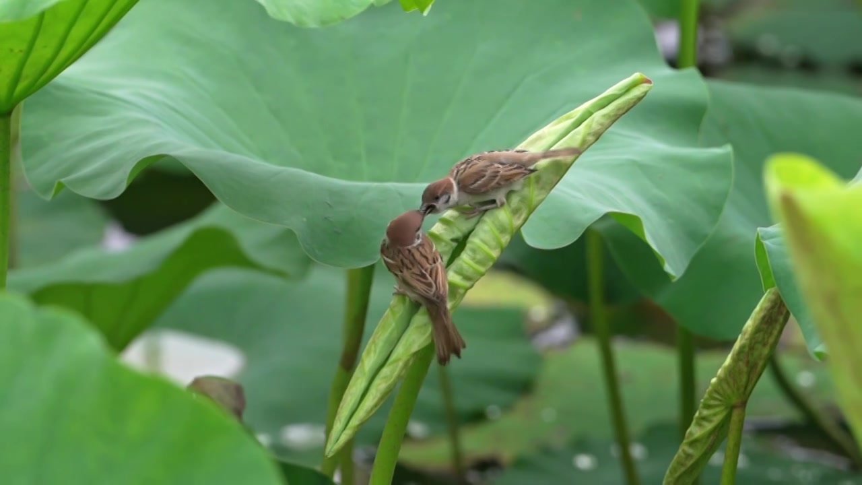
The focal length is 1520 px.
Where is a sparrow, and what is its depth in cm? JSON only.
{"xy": [485, 180], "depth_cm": 123.9}
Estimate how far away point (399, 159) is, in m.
1.84
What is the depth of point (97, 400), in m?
1.04
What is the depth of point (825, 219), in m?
0.95
